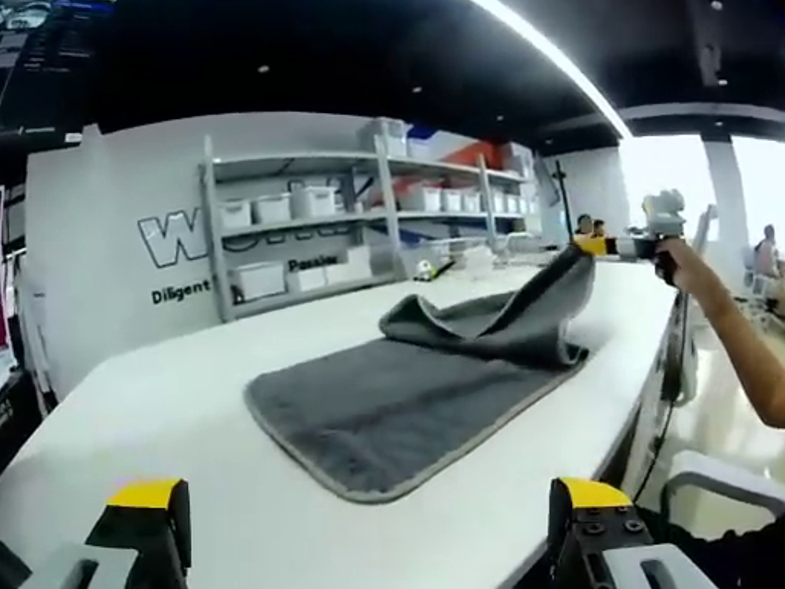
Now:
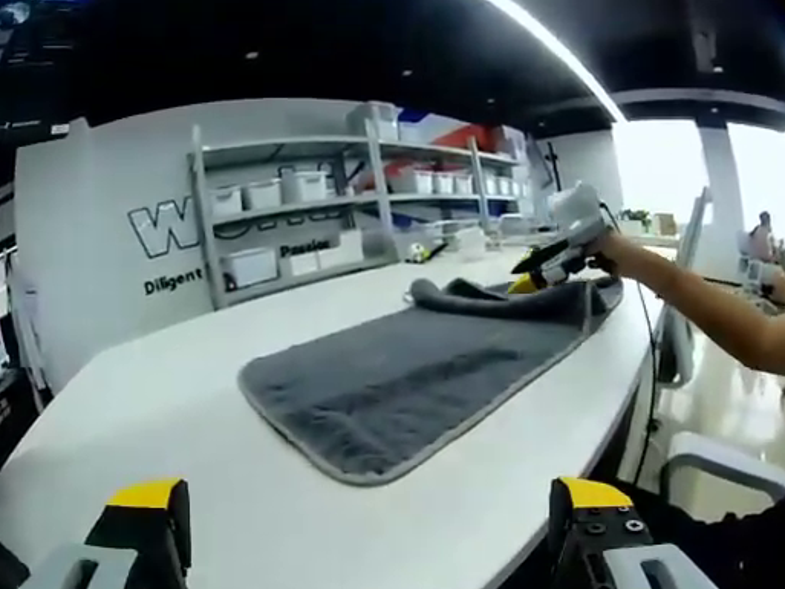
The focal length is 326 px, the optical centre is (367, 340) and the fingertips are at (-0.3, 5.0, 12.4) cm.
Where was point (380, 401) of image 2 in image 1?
[385, 420]
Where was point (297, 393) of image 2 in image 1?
[303, 411]
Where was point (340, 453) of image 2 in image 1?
[345, 471]
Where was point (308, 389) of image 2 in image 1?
[314, 406]
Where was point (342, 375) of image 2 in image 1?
[348, 394]
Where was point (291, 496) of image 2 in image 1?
[295, 511]
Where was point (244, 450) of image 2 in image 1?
[249, 464]
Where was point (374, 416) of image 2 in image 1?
[379, 435]
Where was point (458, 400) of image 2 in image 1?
[463, 420]
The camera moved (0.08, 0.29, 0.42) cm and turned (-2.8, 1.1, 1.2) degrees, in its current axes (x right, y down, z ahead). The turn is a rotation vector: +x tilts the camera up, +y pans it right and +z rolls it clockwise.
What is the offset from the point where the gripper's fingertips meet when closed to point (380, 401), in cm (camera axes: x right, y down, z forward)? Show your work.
In image 1: (385, 420)
Lens distortion: small
Corrected for the turn = (385, 420) rotated by (2.8, -1.1, -1.2) degrees = (380, 403)
Parallax in y = 403 - 401 = 2 px, too small to triangulate
Estimated depth ≈ 27.9 cm
Right of the camera = (x - centre x) × depth / focal length = (380 - 367) × 27.9 / 326 = 1.1 cm
Down from the camera = (y - centre y) × depth / focal length = (401 - 340) × 27.9 / 326 = 5.2 cm
From the fingertips = (right, down, depth) - fingertips = (1.1, 5.2, 27.9) - (-0.3, 5.0, 12.4) = (1.4, 0.2, 15.5) cm
Between the fingers? no
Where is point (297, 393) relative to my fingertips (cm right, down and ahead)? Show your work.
In image 1: (303, 411)
Lens distortion: small
Corrected for the turn = (303, 411) rotated by (2.8, -1.1, -1.2) degrees = (298, 396)
Parallax in y = 396 - 393 = 3 px, too small to triangulate
Estimated depth ≈ 32.0 cm
Right of the camera ≈ -7.0 cm
Down from the camera ≈ 5.3 cm
From the fingertips = (right, down, depth) - fingertips = (-7.0, 5.3, 32.0) - (-0.3, 5.0, 12.4) = (-6.7, 0.3, 19.6) cm
Between the fingers? no
